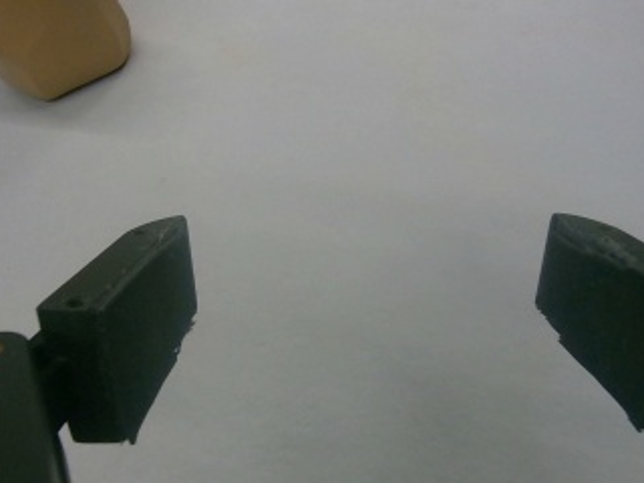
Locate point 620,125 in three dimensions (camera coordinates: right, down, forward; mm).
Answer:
(134, -52, 190)

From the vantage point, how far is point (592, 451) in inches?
4.61

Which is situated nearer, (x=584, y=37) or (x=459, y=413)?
(x=459, y=413)

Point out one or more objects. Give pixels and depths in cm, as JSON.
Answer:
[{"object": "cup", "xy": [45, 41], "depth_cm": 20.5}]

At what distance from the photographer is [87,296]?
0.222 ft

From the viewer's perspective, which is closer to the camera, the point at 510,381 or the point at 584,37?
the point at 510,381

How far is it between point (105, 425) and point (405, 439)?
0.273ft

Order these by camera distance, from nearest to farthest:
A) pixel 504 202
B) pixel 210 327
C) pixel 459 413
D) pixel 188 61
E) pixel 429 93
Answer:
pixel 459 413, pixel 210 327, pixel 504 202, pixel 429 93, pixel 188 61

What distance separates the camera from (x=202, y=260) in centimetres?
16.4

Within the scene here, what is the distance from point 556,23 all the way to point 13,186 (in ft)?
0.944

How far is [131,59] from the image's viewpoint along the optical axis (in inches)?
9.65

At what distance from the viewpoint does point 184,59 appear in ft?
0.794

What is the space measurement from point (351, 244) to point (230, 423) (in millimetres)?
73

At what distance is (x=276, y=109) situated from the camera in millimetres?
212

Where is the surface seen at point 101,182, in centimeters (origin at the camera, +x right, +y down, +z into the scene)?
(-9.5, -2.6, 19.0)

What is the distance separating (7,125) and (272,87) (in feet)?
0.431

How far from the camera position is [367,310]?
147mm

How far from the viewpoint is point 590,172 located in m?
0.176
